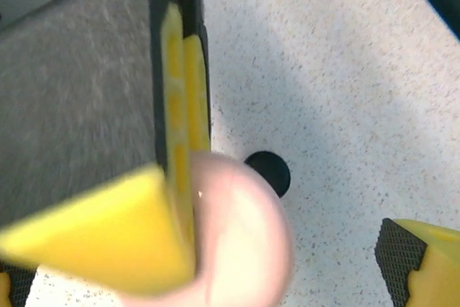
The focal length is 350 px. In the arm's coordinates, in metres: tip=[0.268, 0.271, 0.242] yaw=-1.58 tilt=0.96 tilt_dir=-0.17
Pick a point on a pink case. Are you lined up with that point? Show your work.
Pink case: at (241, 248)
Spot straight below the gripper: (207, 237)
Gap right in the picture ≈ 0.005 m
Gap up in the picture ≈ -0.004 m
Picture right, in the arm's axes = (cos(yaw), sin(yaw)) = (cos(-1.58), sin(-1.58)) = (-0.009, -1.000)
Picture up, in the arm's axes = (-sin(yaw), cos(yaw)) = (1.000, -0.009)
Move = gap right × picture right + gap up × picture up = 0.005 × (-0.009, -1.000) + (-0.004) × (1.000, -0.009) = (-0.004, -0.005) m
Goal = tip + move = (0.268, 0.271) + (-0.004, -0.005) = (0.264, 0.266) m
Distance to move = √((-0.004)² + (-0.005)²) = 0.006 m
Lined up (within 0.02 m)? 0.006 < 0.02, so yes
